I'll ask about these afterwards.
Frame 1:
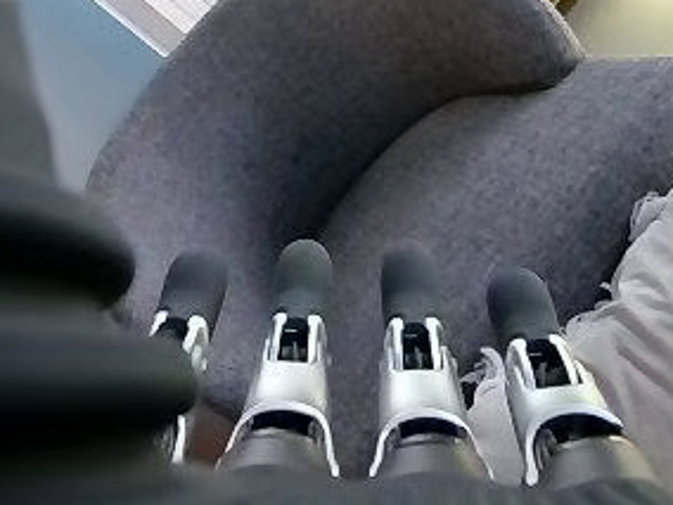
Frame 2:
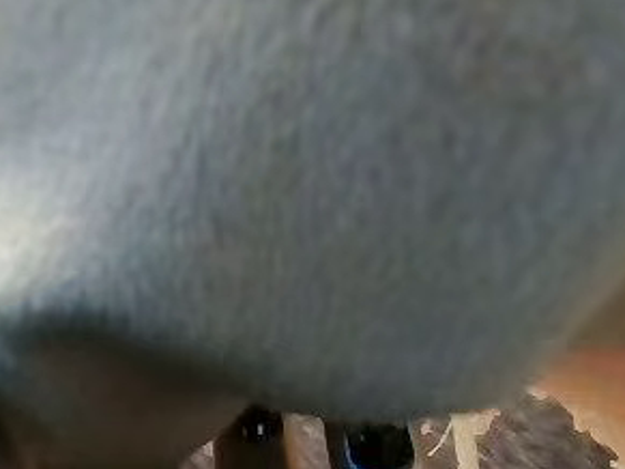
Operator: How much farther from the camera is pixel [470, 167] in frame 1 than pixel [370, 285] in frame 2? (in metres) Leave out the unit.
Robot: 0.851
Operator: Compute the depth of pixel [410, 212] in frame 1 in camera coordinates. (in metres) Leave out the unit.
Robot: 0.978
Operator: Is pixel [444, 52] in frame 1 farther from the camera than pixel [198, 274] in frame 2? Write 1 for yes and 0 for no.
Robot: 1
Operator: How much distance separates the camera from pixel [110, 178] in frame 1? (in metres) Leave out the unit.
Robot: 1.142
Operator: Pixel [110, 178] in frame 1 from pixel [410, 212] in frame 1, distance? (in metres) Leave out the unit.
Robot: 0.483
